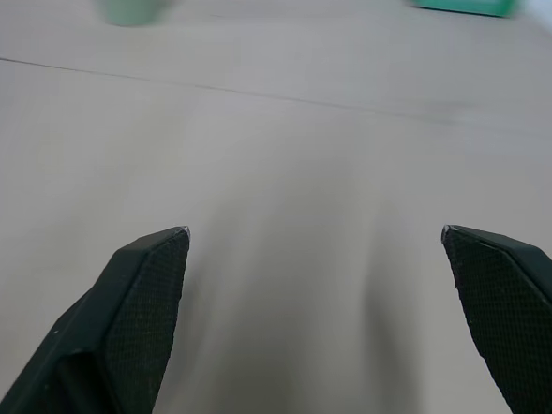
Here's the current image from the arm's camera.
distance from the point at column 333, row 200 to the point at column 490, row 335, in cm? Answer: 11.1cm
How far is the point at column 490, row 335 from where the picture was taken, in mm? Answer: 78mm
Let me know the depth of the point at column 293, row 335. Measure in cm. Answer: 13.6cm
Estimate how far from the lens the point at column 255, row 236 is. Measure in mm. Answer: 166mm
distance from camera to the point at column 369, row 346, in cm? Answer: 13.5cm
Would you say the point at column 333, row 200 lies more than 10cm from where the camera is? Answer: Yes
